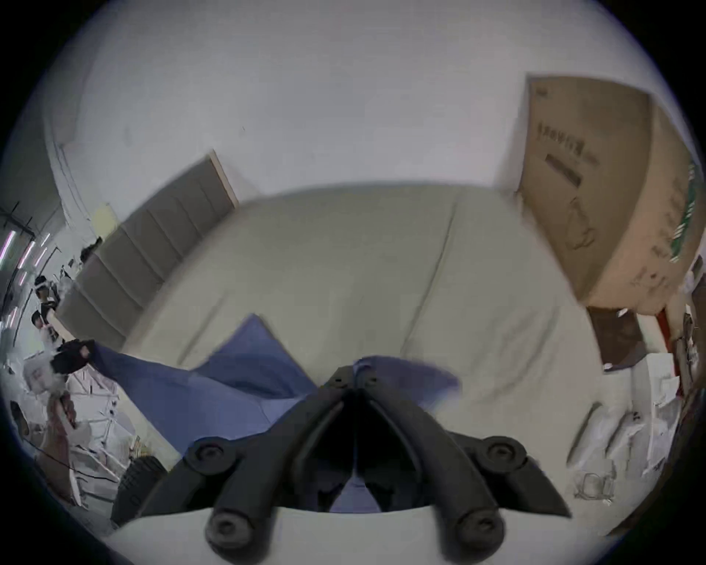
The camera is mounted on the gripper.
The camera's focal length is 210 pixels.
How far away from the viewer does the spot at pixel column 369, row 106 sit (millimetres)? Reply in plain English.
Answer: Around 606 millimetres.
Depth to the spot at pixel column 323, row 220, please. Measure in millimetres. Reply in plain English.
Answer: Around 690 millimetres.
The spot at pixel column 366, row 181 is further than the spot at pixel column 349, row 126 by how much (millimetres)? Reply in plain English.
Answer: It's 173 millimetres farther away.
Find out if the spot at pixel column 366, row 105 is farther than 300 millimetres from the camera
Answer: yes
